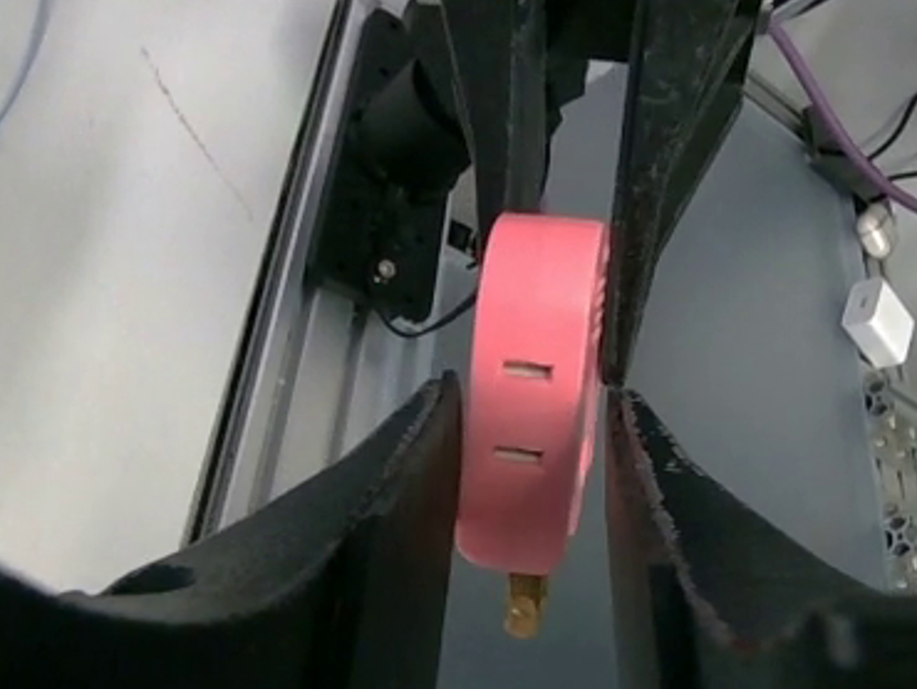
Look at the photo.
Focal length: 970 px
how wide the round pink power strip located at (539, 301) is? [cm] 2 cm
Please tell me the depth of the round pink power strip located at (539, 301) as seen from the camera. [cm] 14 cm
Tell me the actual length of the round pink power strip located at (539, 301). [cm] 5 cm
